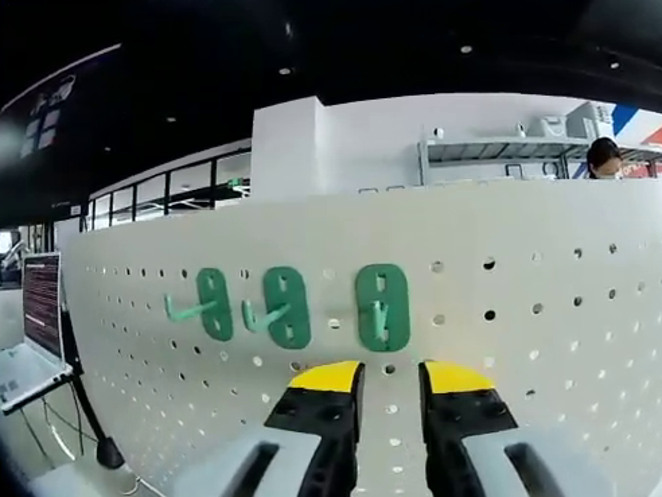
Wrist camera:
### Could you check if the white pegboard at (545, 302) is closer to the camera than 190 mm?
yes

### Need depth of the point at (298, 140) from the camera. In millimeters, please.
2611 mm

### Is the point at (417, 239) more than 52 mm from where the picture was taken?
yes

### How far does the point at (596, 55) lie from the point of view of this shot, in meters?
1.278 m

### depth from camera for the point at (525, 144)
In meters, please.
1.828 m

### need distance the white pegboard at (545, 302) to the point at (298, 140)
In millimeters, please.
2752 mm

